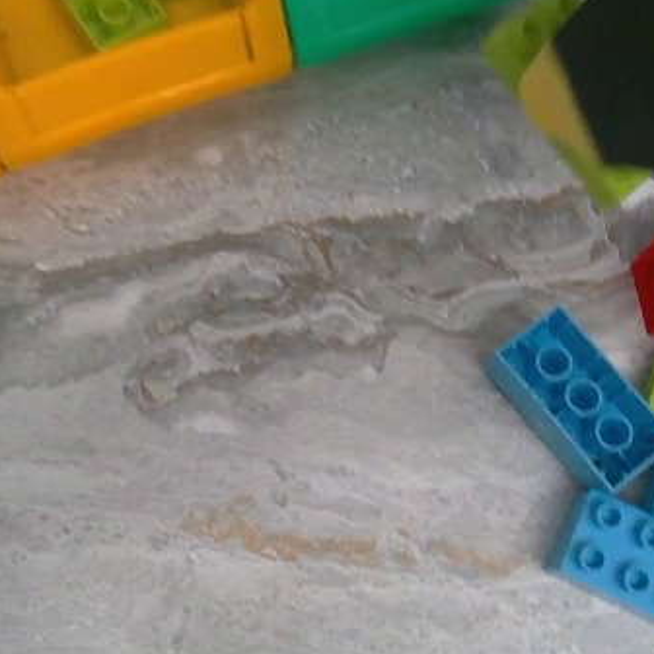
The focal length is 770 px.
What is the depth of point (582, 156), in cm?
21.2
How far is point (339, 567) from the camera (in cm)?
28.2
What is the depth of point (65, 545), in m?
0.29
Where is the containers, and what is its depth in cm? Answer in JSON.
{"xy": [121, 94], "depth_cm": 28.9}
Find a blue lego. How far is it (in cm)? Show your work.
Position in the image: (584, 396)
Edge pixels: (520, 332), (639, 474)
Size in pixels = sqrt((639 - 520)^2 + (474 - 332)^2) = 185 px
True size ≈ 6.5 cm
Depth = focal length * true size / size in pixels = 770 * 6.5 / 185 = 27.1 cm
